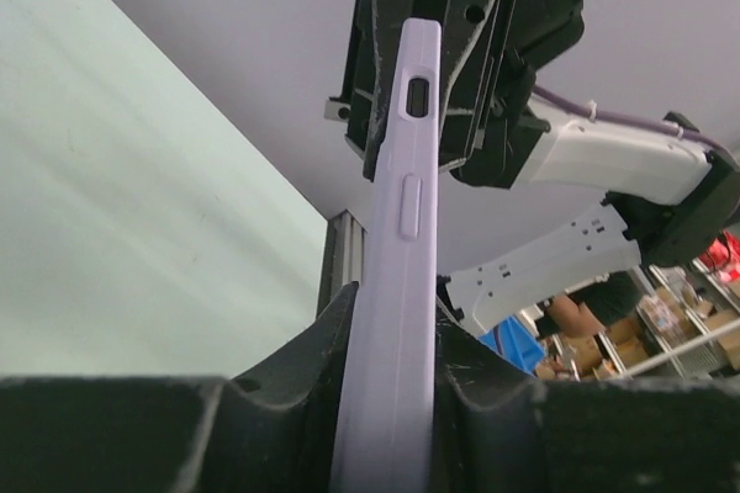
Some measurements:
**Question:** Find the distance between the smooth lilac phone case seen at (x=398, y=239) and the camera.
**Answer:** Roughly 0.097 m from the viewpoint.

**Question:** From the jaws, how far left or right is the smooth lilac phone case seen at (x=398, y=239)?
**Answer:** 0.003 m right to line up with the smooth lilac phone case seen at (x=398, y=239).

